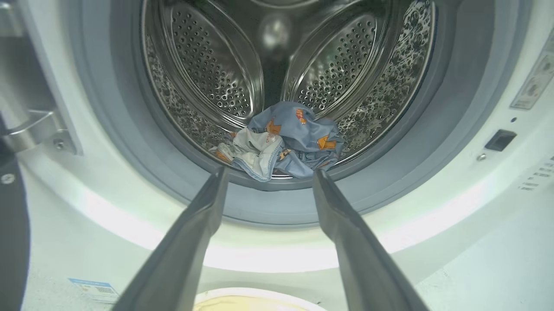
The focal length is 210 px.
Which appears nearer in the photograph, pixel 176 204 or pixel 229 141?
pixel 176 204

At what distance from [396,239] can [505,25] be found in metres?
0.259

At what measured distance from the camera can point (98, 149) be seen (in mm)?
185

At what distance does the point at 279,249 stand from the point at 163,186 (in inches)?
7.41

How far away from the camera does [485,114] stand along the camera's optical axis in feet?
0.577

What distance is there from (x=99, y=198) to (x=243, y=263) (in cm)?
20.2

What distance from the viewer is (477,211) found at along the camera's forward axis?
0.240m

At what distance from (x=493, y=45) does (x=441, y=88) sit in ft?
0.187

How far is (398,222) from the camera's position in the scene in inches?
11.05

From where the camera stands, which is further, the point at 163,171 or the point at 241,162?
the point at 241,162

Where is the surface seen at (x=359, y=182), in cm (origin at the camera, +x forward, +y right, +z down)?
(26.8, 10.6, 4.2)

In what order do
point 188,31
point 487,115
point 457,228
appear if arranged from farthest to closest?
point 188,31, point 457,228, point 487,115

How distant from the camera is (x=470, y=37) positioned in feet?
0.506

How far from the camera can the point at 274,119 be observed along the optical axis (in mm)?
325

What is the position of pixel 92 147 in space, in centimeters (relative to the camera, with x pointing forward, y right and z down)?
(18.3, -16.1, -0.1)

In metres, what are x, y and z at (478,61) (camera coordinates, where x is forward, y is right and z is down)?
(0.154, 0.154, -0.066)

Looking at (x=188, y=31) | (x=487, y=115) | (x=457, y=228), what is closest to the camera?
(x=487, y=115)

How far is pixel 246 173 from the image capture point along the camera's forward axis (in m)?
0.310

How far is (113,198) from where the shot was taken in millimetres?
229

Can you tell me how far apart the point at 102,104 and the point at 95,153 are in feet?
0.193

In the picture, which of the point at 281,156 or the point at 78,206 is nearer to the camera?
the point at 78,206

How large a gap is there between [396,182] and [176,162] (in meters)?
0.243

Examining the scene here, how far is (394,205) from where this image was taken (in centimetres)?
26.1
